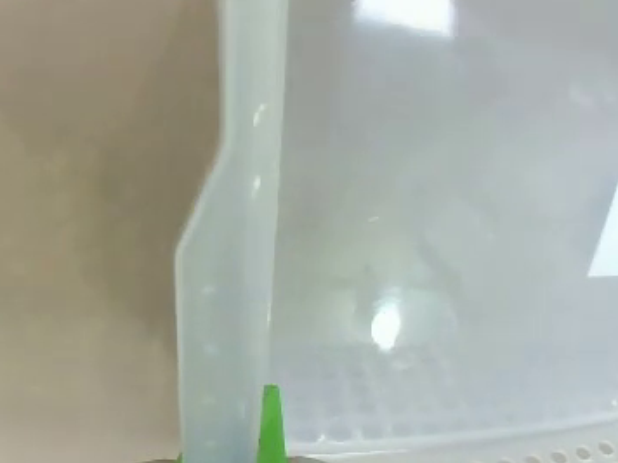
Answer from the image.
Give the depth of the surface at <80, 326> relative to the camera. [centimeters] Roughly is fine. 18
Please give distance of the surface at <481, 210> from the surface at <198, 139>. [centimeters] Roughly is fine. 8
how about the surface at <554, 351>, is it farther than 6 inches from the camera Yes
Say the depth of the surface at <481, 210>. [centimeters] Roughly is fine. 17
